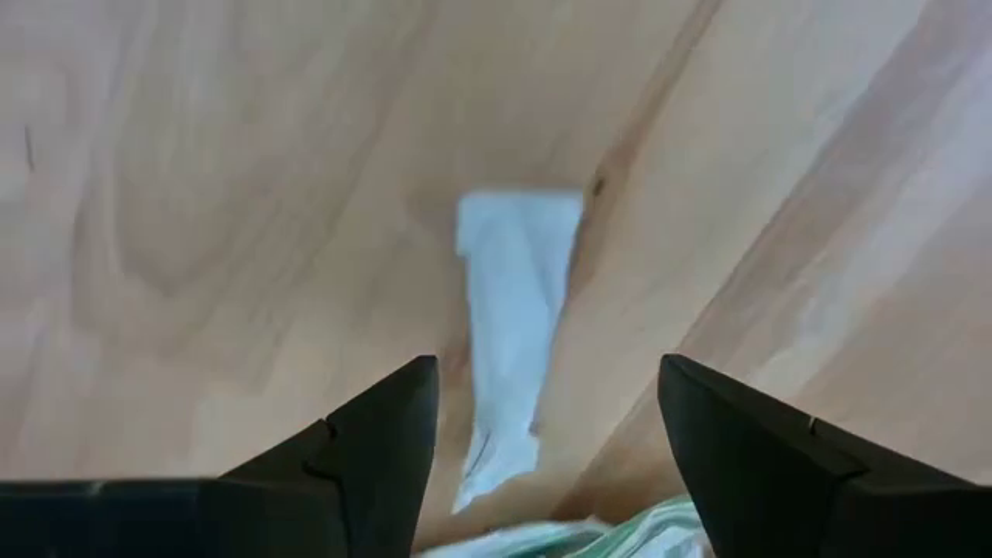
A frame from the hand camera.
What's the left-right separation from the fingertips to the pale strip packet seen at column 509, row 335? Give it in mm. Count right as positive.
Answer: -8
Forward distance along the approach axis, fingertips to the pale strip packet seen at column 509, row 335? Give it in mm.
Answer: 14
